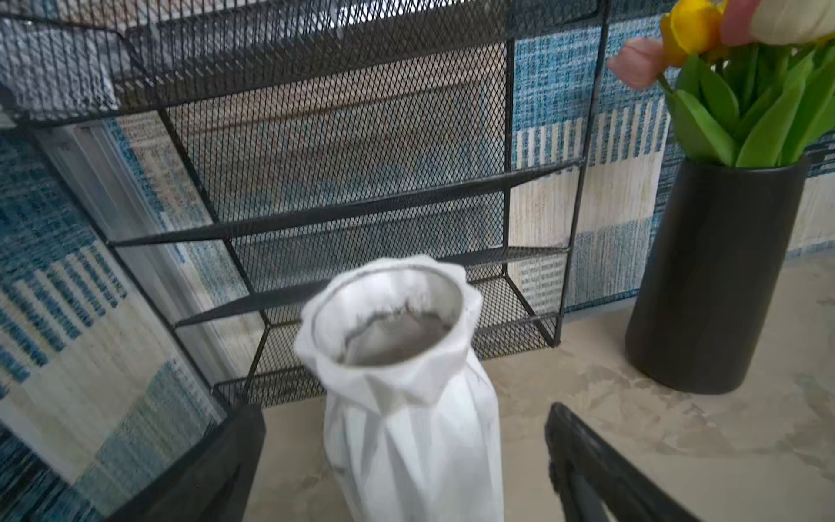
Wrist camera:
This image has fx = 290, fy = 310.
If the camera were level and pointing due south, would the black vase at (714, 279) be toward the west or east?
West.

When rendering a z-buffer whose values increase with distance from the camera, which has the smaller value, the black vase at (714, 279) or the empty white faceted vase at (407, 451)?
The empty white faceted vase.

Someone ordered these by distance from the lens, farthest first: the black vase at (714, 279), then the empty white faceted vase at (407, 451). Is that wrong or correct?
Correct.

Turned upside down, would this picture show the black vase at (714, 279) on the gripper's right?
No.

